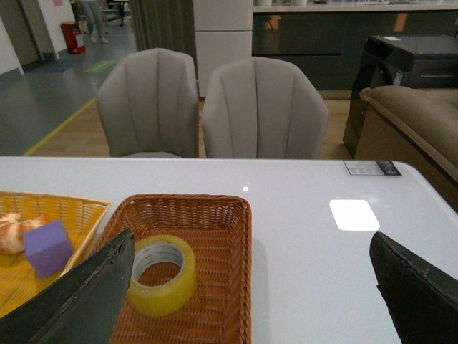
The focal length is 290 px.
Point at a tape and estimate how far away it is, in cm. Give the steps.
Location: (161, 300)
Opposite edges: (157, 315), (171, 236)
Span in pixels = √((171 − 157)² + (315 − 236)²) = 80 px
Actual span ≈ 11.6 cm
Depth = focal length × actual span / span in pixels = 290 × 11.6 / 80 = 42.0 cm
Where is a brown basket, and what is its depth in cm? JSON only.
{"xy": [213, 223], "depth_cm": 54.2}
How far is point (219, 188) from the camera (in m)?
0.691
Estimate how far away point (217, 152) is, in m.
1.021
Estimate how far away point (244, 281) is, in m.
0.392
